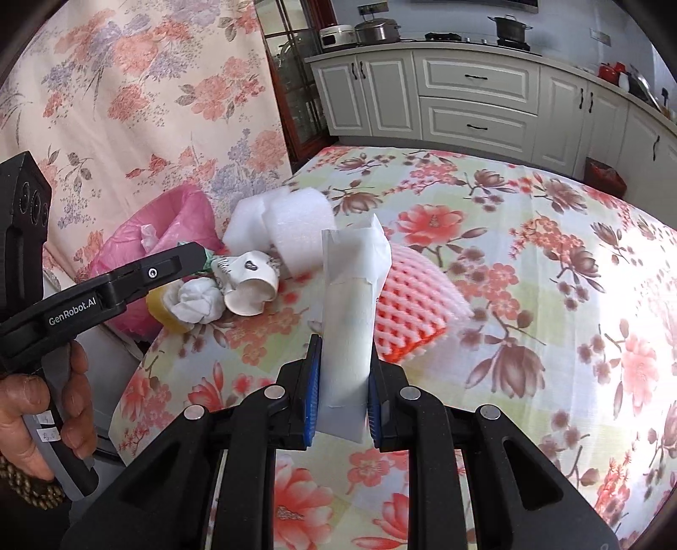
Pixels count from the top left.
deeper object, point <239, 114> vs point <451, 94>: Point <451, 94>
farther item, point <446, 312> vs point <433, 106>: Point <433, 106>
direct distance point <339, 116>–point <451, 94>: 87 centimetres
